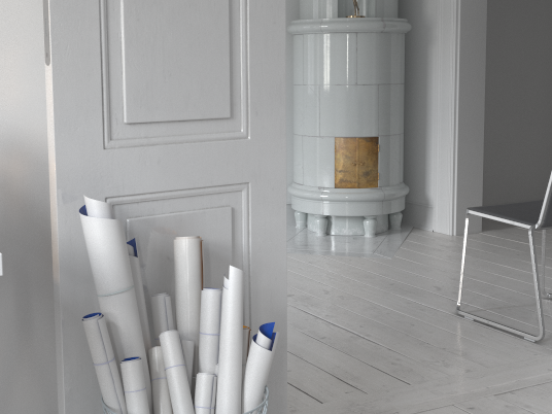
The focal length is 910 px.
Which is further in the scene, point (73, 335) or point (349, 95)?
point (349, 95)

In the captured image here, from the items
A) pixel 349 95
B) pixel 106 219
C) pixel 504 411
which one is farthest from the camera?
pixel 349 95

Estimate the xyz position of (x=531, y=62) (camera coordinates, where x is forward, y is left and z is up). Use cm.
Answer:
(700, -194, 110)

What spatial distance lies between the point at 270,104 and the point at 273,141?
0.10 metres

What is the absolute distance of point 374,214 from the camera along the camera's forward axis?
5.65 meters

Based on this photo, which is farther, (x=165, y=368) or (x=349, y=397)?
(x=349, y=397)

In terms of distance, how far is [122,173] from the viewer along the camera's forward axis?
83.4 inches

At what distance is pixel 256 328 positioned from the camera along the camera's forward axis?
7.98 ft

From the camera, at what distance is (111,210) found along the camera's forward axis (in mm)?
2006

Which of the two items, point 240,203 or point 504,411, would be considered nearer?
point 240,203

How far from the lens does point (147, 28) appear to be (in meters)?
2.12

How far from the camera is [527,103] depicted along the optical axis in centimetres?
703

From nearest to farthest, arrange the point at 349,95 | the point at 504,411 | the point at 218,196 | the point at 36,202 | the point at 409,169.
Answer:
the point at 36,202 < the point at 218,196 < the point at 504,411 < the point at 349,95 < the point at 409,169

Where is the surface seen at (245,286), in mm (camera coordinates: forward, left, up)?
(2394, 80, -208)

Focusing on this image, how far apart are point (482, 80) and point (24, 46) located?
4086 mm

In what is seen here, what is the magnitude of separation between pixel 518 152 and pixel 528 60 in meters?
0.71

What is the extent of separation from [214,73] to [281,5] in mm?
275

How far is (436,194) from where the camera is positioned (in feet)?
19.2

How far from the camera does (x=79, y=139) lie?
2.04m

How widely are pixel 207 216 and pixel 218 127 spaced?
0.23 meters

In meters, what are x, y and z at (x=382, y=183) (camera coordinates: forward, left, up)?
(5.66, -0.66, 0.14)

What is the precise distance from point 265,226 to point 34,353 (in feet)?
2.19

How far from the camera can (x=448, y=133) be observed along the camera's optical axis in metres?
5.69
